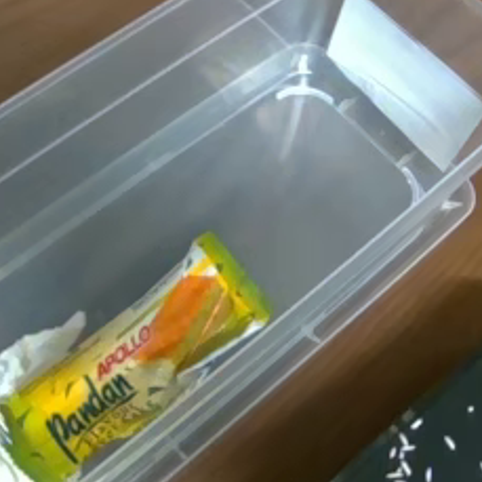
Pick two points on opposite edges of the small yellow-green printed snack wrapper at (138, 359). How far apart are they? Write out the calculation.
Actual size ≈ 13.3 cm
Opposite edges: (16, 462), (243, 272)
Size in the image = sqrt((243 - 16)^2 + (462 - 272)^2) = 296 px
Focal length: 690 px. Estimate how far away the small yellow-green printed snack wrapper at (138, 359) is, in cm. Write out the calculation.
Depth = focal length * actual size / size in the image = 690 * 13.3 / 296 = 31.0 cm
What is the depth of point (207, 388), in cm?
25.1
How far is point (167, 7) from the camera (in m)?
0.276
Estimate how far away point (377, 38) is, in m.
0.334
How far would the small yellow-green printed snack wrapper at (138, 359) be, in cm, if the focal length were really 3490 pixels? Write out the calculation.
Depth = focal length * actual size / size in the image = 3490 * 13.3 / 296 = 156.8 cm
